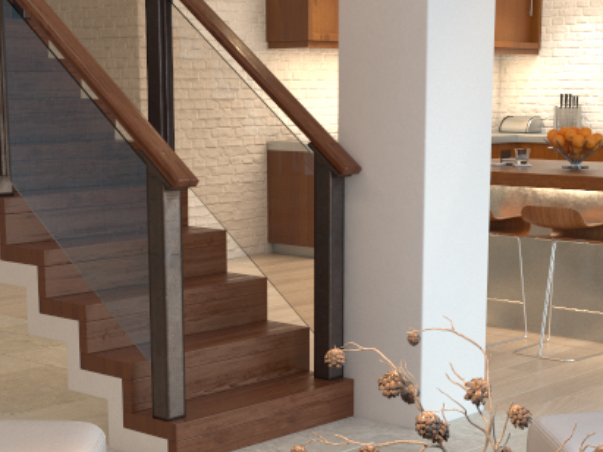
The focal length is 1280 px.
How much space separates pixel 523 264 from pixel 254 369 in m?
2.46

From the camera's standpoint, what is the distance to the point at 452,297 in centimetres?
518

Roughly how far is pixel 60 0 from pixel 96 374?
223 centimetres

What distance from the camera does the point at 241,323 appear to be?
5.50 meters

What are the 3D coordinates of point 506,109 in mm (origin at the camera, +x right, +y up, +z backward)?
(2037, 1140, -12876)

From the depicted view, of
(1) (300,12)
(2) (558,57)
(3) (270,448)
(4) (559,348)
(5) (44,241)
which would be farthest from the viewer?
(2) (558,57)

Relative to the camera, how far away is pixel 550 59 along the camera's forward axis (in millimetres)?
12504

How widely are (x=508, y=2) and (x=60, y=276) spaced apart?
8038 mm

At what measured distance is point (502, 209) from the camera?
23.8 feet

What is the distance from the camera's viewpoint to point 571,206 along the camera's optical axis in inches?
273

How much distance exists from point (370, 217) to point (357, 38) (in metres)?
0.71

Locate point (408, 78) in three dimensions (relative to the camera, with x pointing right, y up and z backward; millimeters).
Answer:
(412, 560, -5003)

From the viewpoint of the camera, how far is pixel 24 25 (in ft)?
16.6

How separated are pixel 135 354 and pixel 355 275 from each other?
0.98 m

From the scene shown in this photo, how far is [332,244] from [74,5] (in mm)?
1946

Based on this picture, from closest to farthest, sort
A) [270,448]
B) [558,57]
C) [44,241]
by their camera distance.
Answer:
[270,448]
[44,241]
[558,57]

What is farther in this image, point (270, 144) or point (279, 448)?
point (270, 144)

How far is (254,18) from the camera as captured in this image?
1031 centimetres

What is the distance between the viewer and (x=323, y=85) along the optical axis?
1097 cm

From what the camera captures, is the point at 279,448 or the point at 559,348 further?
the point at 559,348

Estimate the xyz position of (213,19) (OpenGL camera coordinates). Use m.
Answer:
(-0.38, 0.88, -5.61)

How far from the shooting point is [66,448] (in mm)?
3041

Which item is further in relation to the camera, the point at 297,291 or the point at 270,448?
the point at 297,291
